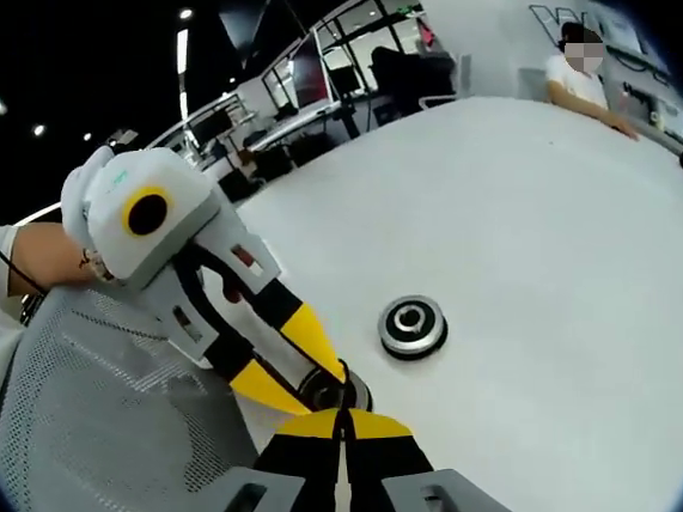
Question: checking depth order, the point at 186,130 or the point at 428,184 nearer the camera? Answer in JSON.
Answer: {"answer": "point at 428,184"}

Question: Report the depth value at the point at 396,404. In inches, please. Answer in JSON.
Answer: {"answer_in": 5.0}

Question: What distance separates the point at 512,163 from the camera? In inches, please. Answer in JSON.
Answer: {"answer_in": 10.8}

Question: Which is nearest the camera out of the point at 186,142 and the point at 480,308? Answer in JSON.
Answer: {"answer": "point at 480,308"}

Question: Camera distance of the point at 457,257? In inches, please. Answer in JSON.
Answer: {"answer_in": 7.6}

